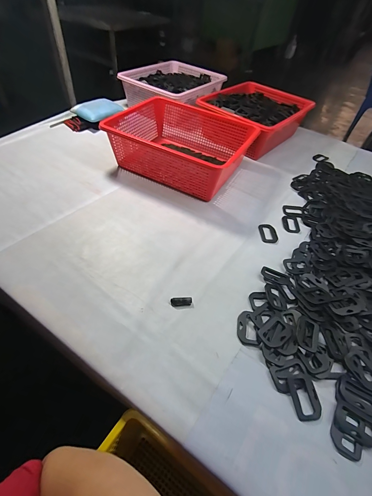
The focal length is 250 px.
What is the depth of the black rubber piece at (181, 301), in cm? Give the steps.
Edge pixels: (170, 302), (192, 301)
Real size ≈ 4.2 cm
Size in pixels = √((192 - 170)² + (302 - 301)²) = 22 px
Distance from the camera = focal length · real size / size in pixels = 250 · 4.2 / 22 = 47.7 cm
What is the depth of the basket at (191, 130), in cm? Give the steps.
Edge pixels: (103, 119), (235, 171)
Real size ≈ 43.6 cm
Size in pixels = √((235 - 103)² + (171 - 119)²) = 142 px
Distance from the camera = focal length · real size / size in pixels = 250 · 43.6 / 142 = 76.8 cm
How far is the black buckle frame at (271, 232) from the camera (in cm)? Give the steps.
Edge pixels: (259, 233), (277, 233)
Real size ≈ 4.5 cm
Size in pixels = 277 - 259 = 18 px
Distance from the camera = focal length · real size / size in pixels = 250 · 4.5 / 18 = 62.5 cm
